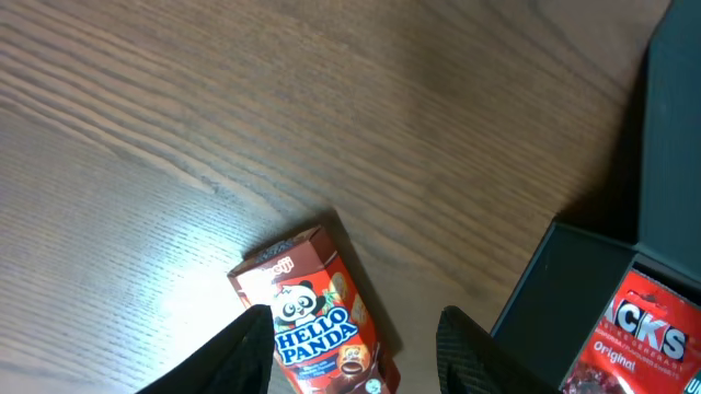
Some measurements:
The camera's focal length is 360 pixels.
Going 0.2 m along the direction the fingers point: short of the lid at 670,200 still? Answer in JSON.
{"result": false}

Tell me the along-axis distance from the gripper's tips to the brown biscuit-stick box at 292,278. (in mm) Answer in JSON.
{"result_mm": 124}

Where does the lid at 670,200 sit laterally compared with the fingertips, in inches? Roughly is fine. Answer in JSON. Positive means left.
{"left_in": -8}

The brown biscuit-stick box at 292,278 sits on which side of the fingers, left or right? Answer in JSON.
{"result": "left"}

